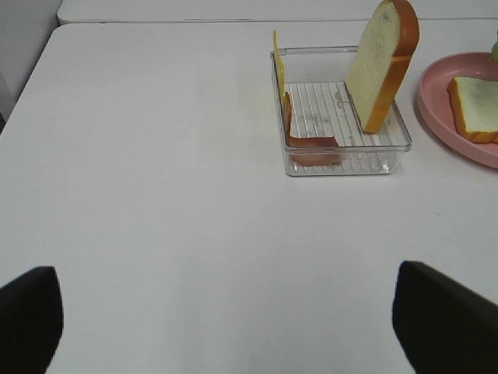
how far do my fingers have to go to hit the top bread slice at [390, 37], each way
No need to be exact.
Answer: right 180 mm; up 59 mm; forward 369 mm
